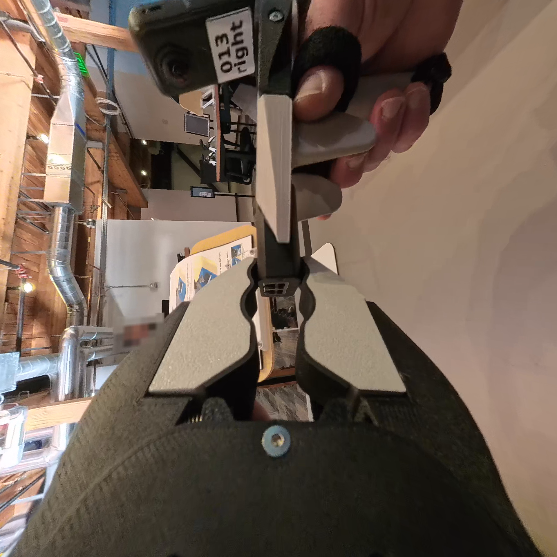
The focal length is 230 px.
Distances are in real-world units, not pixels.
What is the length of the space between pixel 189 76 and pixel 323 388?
0.219 metres

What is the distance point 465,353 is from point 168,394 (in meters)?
0.304

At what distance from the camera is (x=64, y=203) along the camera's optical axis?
288.6 cm

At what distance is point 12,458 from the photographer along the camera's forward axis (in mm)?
1933

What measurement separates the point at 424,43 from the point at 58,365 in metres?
3.592

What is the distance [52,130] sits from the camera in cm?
304.2

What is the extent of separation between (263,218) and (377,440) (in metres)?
0.093

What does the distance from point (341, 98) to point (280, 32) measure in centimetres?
3.8

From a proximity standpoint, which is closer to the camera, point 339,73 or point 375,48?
point 339,73

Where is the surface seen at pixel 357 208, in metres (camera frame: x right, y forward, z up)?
(0.144, 0.425, 0.128)

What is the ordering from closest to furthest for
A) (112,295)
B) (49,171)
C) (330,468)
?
(330,468), (49,171), (112,295)

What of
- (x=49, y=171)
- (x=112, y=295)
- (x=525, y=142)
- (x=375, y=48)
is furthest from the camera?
(x=112, y=295)

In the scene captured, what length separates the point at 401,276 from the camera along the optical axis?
334mm

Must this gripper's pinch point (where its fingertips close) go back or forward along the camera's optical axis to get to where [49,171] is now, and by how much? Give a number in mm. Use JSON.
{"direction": "forward", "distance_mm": 2772}

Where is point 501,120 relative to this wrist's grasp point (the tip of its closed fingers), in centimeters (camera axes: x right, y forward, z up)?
(20.1, 6.9, 13.3)

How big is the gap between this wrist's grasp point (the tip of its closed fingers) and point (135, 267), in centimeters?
514.7

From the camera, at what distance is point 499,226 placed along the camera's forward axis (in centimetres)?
21.6

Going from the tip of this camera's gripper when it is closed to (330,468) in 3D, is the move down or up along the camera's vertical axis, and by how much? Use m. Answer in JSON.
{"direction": "down", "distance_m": 0.047}

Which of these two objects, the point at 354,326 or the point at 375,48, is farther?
the point at 375,48

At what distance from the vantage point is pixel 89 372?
340.5 centimetres

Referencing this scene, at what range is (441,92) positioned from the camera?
0.154 meters

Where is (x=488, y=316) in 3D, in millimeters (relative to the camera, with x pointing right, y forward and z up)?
(206, 229, -37)

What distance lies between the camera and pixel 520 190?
0.201 metres

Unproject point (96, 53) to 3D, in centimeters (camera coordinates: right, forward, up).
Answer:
(-359.3, 462.0, 444.2)

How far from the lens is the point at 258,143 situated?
0.355 ft

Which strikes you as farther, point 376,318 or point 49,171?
point 49,171

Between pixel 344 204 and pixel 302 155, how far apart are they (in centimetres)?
38.5
